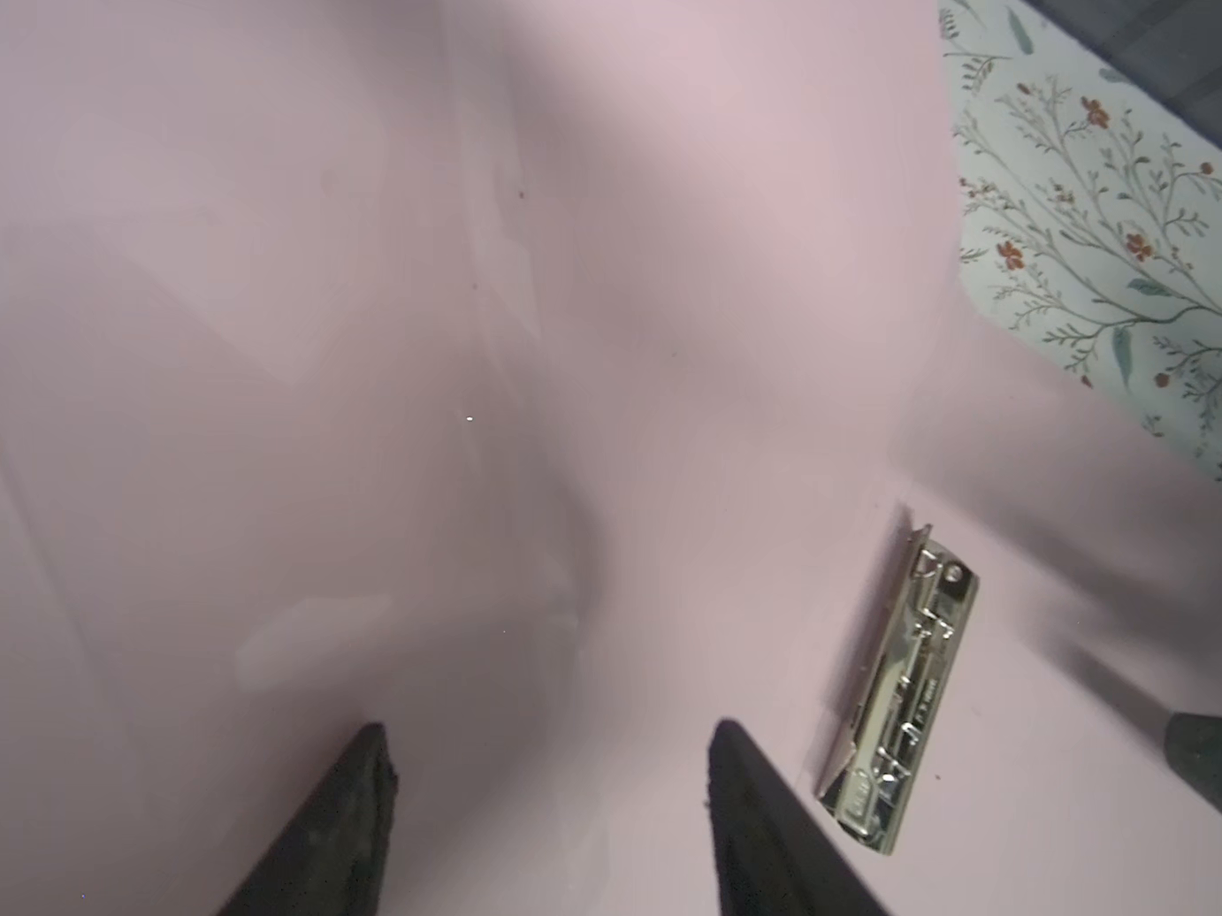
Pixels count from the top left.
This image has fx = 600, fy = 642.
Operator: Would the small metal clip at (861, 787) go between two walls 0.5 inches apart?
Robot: No.
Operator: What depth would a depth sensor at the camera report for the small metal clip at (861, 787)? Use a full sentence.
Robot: The small metal clip at (861, 787) lies at roughly 7.3 inches from the camera.
